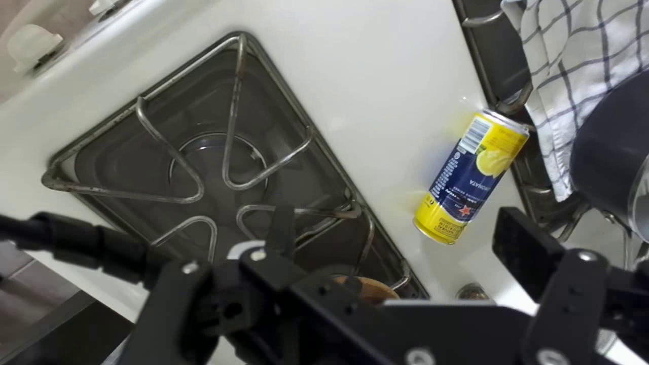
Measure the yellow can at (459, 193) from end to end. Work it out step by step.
Physical size: about 14.6 cm
Edges: (431, 238), (507, 118)
Apparent size = sqrt((507 - 431)^2 + (238 - 118)^2) = 142 px
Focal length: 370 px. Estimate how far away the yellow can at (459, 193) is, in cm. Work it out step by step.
Distance from the camera = focal length * physical size / apparent size = 370 * 14.6 / 142 = 38.0 cm
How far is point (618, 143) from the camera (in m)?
0.36
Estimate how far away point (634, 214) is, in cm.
35.8
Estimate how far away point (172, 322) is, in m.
0.08
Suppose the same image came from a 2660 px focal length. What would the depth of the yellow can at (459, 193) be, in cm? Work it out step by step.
Distance from the camera = focal length * physical size / apparent size = 2660 * 14.6 / 142 = 273.5 cm
